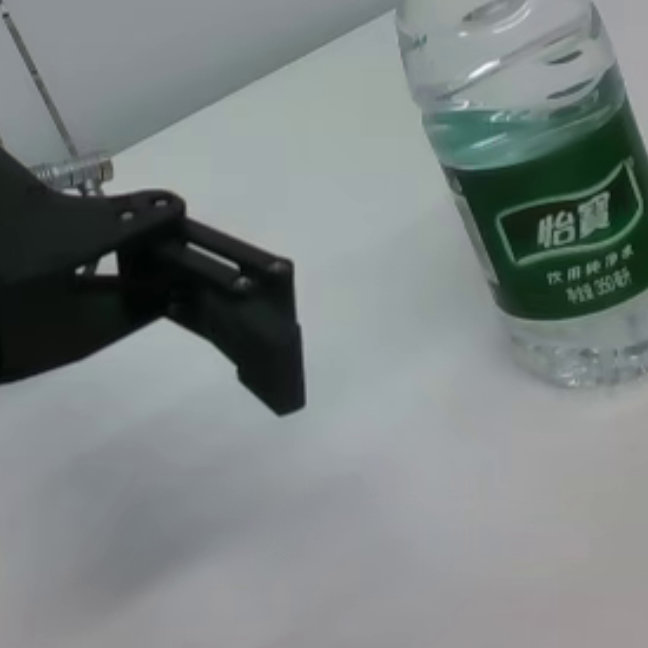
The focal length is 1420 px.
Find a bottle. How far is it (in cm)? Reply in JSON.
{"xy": [517, 83], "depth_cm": 39.9}
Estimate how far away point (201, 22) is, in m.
0.863
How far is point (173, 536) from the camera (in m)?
0.454
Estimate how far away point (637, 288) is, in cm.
41.7
